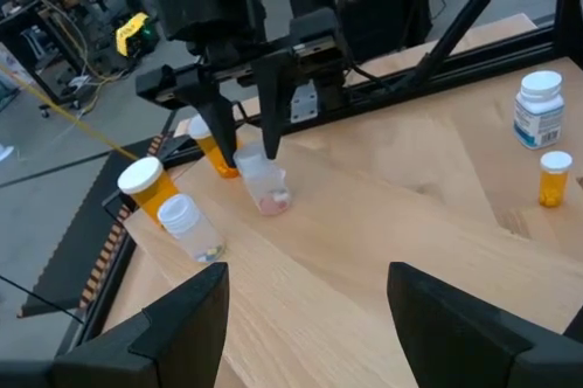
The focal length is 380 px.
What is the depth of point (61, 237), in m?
2.398
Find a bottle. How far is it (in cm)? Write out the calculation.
Location: (539, 104)
Edges: (537, 148), (541, 72)
Apparent size = √((541 - 537)² + (148 - 72)²) = 76 px
Actual size ≈ 9.0 cm
Depth = focal length · actual size / apparent size = 380 · 9.0 / 76 = 45.0 cm
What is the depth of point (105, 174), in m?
2.744
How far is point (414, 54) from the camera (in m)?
0.730
